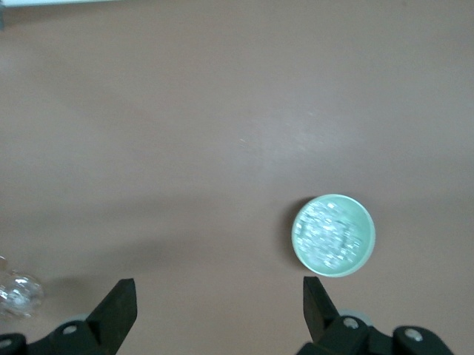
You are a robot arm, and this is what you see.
(1) Guess how far the green bowl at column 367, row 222 is from the lens.
Solution: ~47.1 centimeters.
(2) Sideways adjustment for the green bowl?
Solution: Right 22.7 centimeters.
